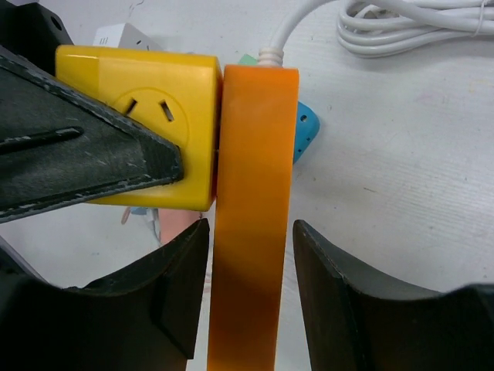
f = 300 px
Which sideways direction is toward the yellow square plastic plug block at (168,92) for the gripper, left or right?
Left
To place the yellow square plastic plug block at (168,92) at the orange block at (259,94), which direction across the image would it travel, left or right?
Right
